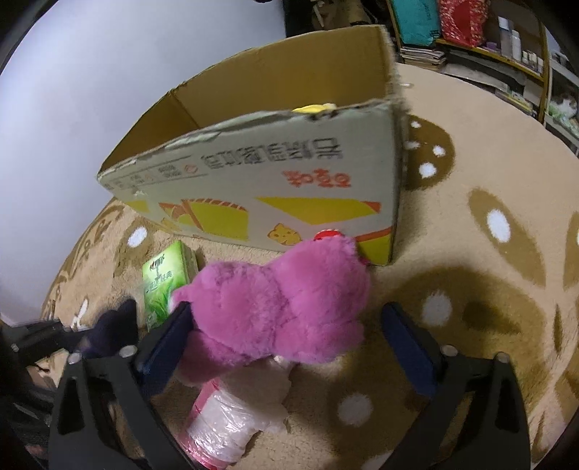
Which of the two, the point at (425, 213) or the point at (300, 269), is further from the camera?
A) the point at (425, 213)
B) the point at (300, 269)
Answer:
A
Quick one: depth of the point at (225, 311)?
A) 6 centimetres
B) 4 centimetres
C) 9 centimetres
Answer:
C
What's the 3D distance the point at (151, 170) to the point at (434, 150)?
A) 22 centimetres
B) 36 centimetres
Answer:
A
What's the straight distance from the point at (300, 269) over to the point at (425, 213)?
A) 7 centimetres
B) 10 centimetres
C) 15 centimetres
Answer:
B
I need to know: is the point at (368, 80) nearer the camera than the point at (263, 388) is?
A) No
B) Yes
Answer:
A
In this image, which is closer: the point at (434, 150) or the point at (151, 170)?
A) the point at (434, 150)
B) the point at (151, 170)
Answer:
B
